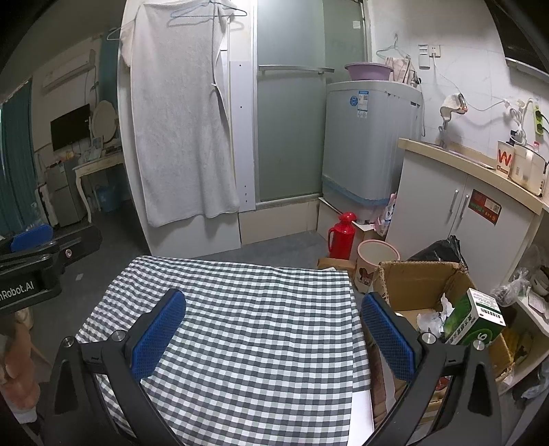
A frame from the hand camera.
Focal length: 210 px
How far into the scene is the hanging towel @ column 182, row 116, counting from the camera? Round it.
34 inches
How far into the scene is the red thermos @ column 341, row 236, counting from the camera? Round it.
42 inches
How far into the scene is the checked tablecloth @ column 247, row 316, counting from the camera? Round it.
15 inches
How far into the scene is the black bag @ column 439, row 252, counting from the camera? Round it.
25 inches
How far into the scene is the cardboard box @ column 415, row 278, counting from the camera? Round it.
14 inches
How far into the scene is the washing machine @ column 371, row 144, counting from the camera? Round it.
35 inches
